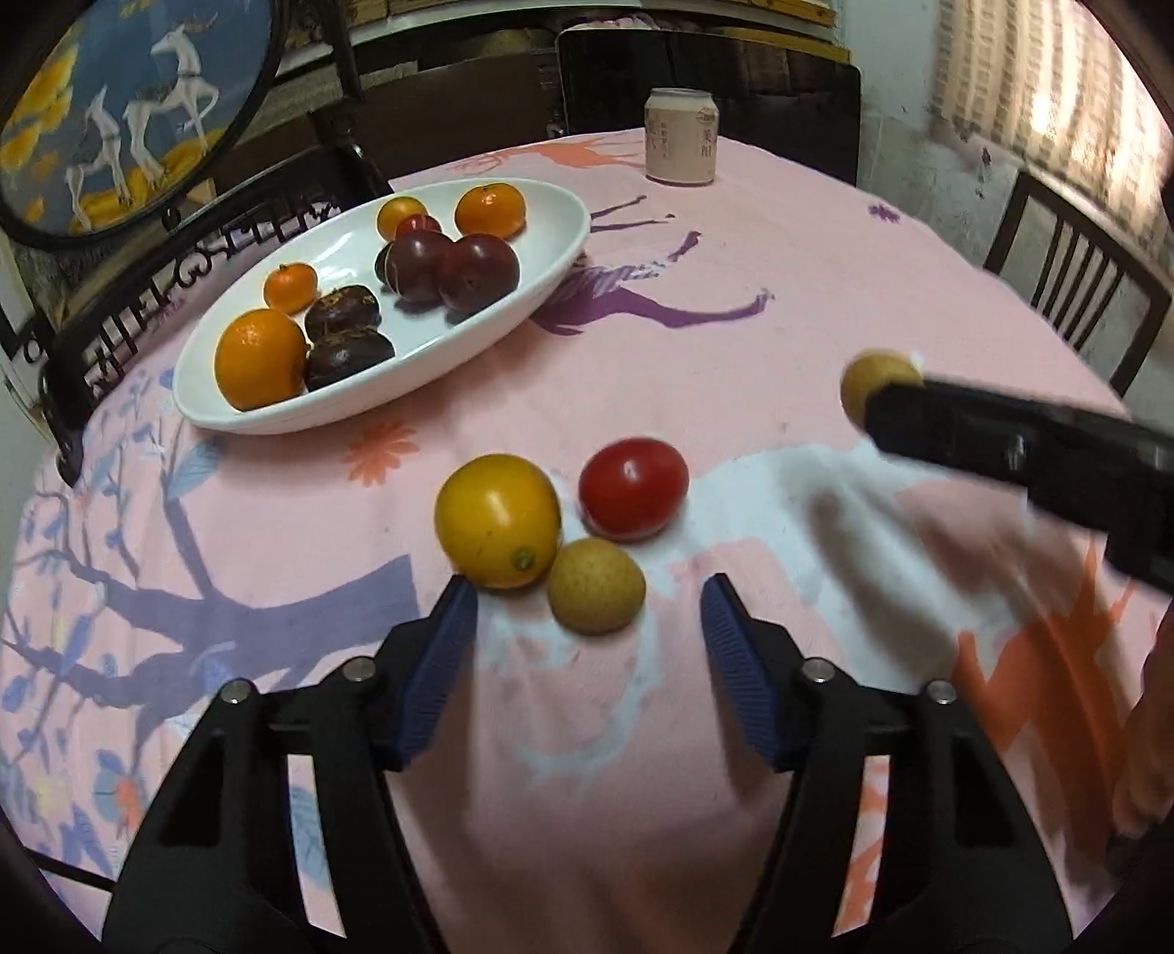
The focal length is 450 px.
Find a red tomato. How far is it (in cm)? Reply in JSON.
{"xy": [633, 485], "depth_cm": 12.4}
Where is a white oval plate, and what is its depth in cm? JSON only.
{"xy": [344, 246], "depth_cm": 27.6}
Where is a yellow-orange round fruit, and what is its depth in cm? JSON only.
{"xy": [263, 346], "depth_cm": 12.8}
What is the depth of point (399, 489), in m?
0.15
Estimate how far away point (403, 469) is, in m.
0.16
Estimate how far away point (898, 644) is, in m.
0.10
